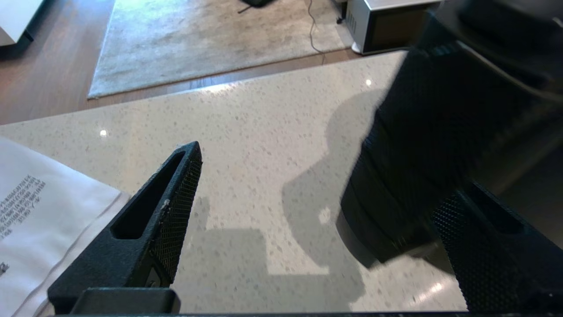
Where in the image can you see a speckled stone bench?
(264, 145)
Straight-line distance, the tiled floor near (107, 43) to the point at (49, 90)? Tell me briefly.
I don't see a tiled floor.
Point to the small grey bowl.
I can't spot any small grey bowl.
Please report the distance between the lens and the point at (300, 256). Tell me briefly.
Measured from the camera, the point at (300, 256) is 216 millimeters away.
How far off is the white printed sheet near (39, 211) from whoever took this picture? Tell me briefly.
The white printed sheet near (39, 211) lies at roughly 249 millimeters from the camera.
